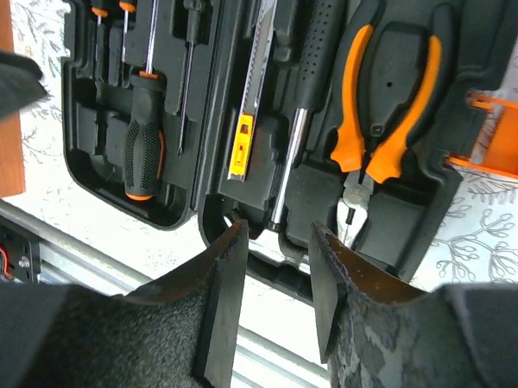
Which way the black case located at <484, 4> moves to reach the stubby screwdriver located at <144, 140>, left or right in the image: left.
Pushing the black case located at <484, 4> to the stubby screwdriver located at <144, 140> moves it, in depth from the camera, farther
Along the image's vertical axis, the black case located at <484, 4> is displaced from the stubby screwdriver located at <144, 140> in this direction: up.
